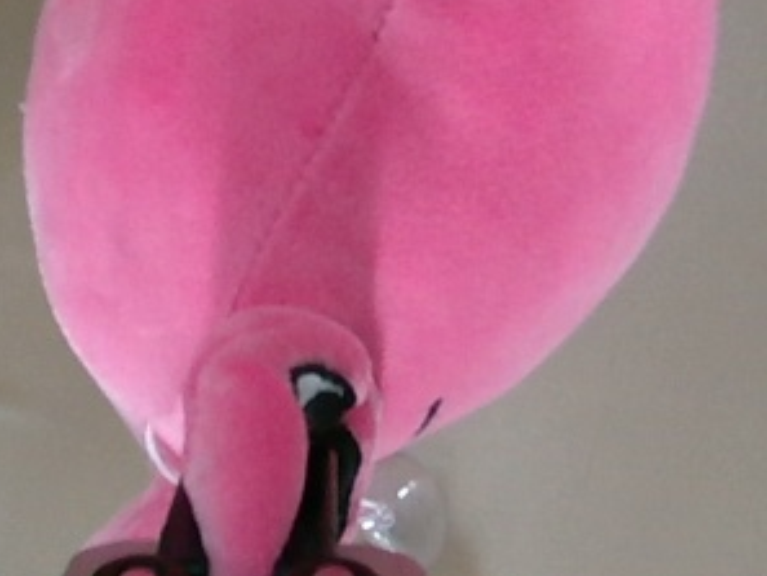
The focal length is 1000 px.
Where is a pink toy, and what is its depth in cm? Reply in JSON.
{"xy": [380, 29], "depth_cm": 16.7}
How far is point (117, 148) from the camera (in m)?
0.174
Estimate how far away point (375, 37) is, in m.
0.167
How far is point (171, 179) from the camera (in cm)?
16.9
